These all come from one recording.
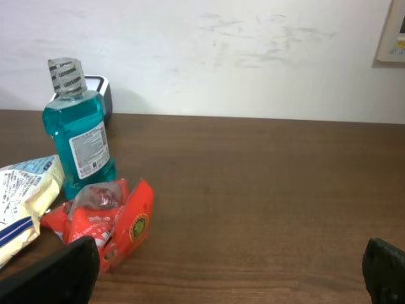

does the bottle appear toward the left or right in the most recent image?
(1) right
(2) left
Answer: 2
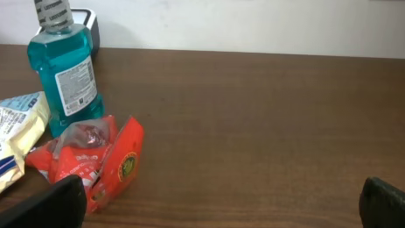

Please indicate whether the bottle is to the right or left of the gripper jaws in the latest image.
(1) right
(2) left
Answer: 2
